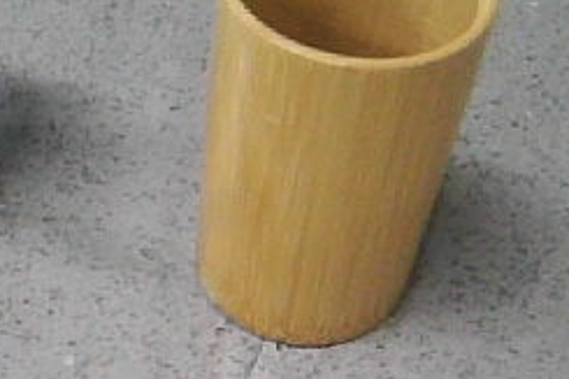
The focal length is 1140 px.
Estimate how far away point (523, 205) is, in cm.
45.6
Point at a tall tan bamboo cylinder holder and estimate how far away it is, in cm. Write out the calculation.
Pixel: (361, 1)
Endpoints: (210, 79), (447, 155)
Size in pixels = √((447 - 210)² + (155 - 79)²) = 249 px
Actual size ≈ 7.6 cm
Depth = focal length × actual size / size in pixels = 1140 × 7.6 / 249 = 34.8 cm
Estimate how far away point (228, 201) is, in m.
0.375
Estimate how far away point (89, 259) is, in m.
0.439
